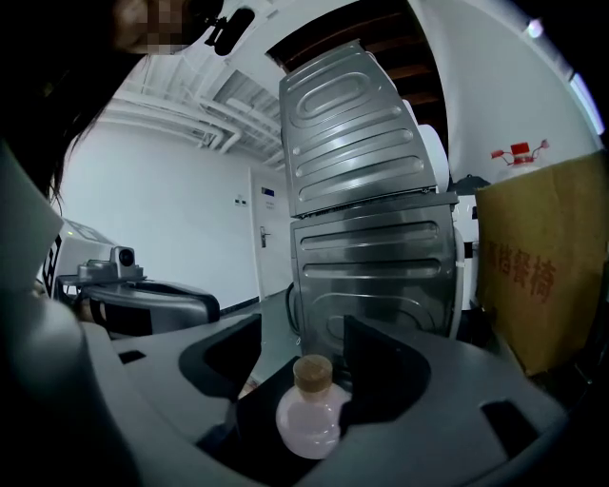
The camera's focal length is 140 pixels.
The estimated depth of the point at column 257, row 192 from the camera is 85 inches.
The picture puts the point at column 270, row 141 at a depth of 77 inches.
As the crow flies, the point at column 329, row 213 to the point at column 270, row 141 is 88 inches.
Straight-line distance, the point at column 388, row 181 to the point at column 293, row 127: 17 inches.
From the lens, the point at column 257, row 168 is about 86 inches away.
